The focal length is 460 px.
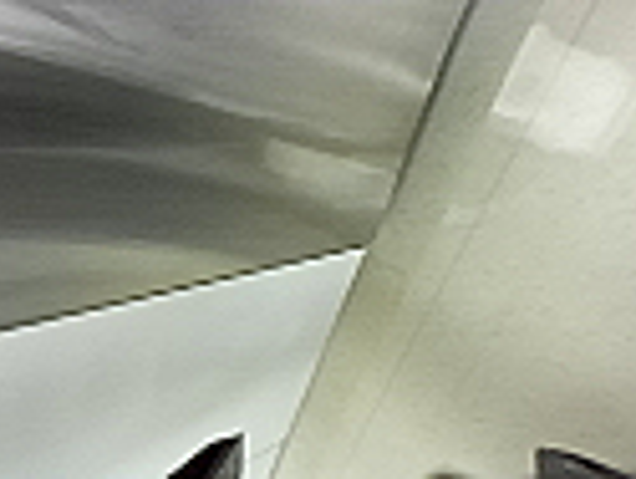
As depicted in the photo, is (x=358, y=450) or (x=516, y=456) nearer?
(x=516, y=456)

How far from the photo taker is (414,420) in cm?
84.8

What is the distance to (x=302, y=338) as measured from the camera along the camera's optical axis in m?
0.755

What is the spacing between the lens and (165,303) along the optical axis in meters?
0.521

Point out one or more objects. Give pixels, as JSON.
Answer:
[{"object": "white panel", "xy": [78, 394]}]

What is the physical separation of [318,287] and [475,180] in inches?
11.81

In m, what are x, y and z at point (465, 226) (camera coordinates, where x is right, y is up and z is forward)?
(0.240, 0.021, 0.751)

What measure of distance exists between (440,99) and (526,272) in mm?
306

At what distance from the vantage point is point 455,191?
2.476 ft

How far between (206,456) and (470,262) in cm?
70.5

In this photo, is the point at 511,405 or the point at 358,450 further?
the point at 358,450

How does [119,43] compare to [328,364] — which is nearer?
[119,43]

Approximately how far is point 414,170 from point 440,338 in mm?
294

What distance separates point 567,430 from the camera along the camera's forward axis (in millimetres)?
666

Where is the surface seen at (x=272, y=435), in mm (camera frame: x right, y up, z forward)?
(-89, -381, 890)

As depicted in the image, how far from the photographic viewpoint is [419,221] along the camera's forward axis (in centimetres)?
81.5

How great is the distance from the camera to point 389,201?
0.830 metres

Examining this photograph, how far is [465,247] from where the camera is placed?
75.6 centimetres
